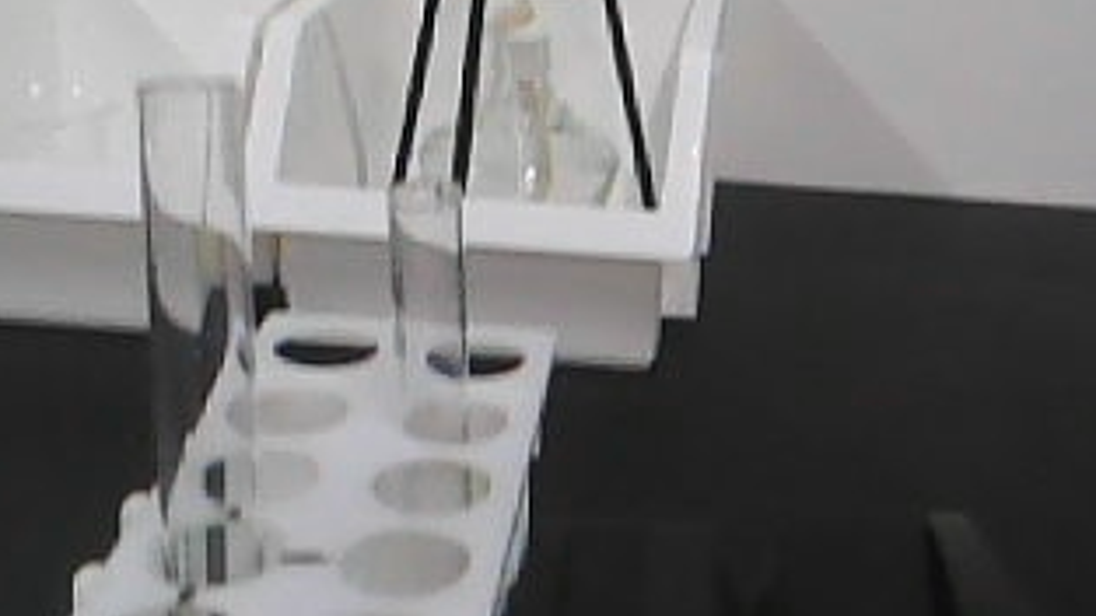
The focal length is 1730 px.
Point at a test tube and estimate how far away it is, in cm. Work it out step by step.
Position in the image: (190, 113)
Endpoints: (150, 302), (251, 297)
Size in the image = √((251 − 150)² + (302 − 297)²) = 101 px
Physical size ≈ 1.6 cm
Distance = focal length × physical size ÷ size in the image = 1730 × 1.6 ÷ 101 = 27.4 cm
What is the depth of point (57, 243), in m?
0.597
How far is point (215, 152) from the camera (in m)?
0.277
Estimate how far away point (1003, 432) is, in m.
0.590
